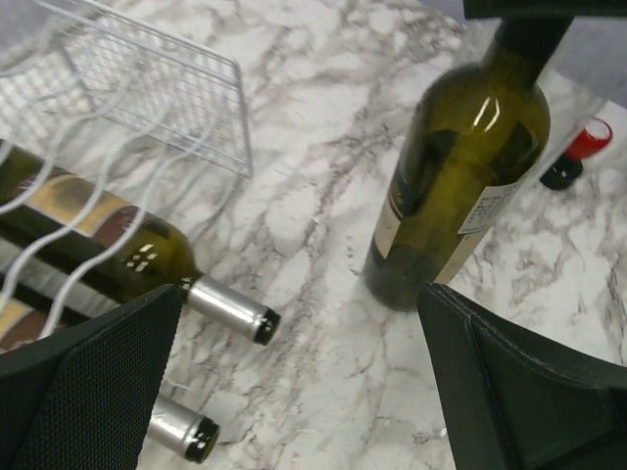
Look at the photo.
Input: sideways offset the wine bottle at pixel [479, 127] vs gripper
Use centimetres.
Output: right 8.7 centimetres
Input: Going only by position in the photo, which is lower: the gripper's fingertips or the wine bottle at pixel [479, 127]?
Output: the gripper's fingertips
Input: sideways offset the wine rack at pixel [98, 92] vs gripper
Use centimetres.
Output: left 24.2 centimetres
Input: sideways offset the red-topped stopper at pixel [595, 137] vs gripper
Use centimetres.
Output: right 26.8 centimetres
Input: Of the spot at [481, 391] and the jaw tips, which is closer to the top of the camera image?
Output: the jaw tips
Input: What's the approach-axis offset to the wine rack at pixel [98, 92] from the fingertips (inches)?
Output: around 14.0 inches
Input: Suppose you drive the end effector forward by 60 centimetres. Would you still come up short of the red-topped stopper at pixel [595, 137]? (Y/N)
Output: N
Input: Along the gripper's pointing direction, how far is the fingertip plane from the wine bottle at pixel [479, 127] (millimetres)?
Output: around 95 millimetres
